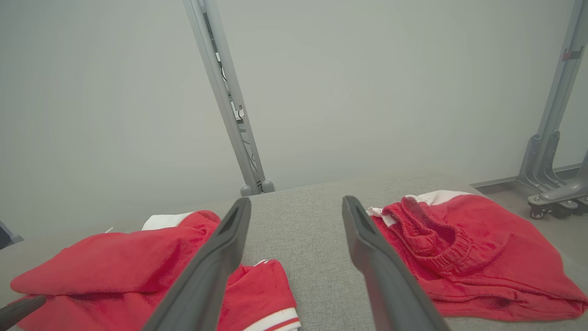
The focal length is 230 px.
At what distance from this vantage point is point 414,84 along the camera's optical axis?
659 mm

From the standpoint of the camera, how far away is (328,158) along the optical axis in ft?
2.52

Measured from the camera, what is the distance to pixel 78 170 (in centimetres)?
73.9

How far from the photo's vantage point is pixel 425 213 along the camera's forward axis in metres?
0.26

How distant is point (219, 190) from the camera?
80.3cm

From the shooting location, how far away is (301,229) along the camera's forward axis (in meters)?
0.34

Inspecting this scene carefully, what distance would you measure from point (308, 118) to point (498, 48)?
1.874ft

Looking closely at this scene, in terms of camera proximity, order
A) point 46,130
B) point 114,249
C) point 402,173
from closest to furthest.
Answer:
point 114,249
point 402,173
point 46,130

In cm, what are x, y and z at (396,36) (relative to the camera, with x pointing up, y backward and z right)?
(39.8, -59.9, 27.6)

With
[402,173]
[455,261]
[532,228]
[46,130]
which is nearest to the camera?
[455,261]

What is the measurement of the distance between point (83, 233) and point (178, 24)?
0.54 meters

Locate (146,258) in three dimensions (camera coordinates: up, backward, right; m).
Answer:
(-0.086, -0.259, -0.170)

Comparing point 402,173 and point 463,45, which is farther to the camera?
point 463,45

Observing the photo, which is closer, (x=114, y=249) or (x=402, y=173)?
(x=114, y=249)

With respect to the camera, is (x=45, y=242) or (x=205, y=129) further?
(x=205, y=129)

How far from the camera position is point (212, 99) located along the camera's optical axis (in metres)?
0.66

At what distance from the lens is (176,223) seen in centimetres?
38.9

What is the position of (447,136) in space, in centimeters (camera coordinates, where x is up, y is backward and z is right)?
(15.8, -73.7, 50.6)

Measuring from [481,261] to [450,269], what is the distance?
0.03 m

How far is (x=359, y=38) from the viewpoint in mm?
601

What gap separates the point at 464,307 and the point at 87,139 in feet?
3.18

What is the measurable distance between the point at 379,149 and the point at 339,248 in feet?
1.82

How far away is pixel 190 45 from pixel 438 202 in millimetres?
675
